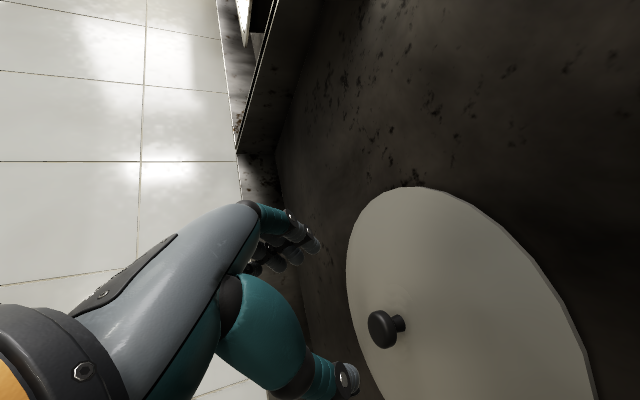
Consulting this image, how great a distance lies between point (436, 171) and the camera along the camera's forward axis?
0.195 metres

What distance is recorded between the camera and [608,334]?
0.379ft

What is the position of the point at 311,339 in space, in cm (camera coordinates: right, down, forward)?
(-1.6, 25.6, 47.0)

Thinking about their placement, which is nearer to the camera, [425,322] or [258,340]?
[258,340]

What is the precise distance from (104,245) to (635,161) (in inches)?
36.32

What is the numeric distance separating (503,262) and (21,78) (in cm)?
129.8

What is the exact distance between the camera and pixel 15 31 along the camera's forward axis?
0.864 meters

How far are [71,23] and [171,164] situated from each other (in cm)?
69.9

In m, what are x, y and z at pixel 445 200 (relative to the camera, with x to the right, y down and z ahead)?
(0.090, 0.000, 0.184)

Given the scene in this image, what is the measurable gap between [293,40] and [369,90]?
0.630 ft

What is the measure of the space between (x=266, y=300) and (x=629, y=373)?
6.23 inches

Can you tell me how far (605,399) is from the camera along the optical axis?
0.118m

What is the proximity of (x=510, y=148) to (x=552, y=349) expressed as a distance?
10.7 cm

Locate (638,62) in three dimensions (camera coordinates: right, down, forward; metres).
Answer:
(0.128, -0.055, 0.103)

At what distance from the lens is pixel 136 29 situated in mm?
1045

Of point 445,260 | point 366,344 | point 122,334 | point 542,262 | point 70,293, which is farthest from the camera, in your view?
point 70,293

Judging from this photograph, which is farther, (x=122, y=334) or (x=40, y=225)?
(x=40, y=225)

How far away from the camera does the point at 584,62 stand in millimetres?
117

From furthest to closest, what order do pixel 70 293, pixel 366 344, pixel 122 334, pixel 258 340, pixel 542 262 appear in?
pixel 70 293, pixel 366 344, pixel 542 262, pixel 258 340, pixel 122 334

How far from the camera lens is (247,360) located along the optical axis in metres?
0.090

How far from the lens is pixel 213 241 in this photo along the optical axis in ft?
0.323

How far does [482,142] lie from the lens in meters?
0.162

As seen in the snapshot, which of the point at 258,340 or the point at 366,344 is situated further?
the point at 366,344
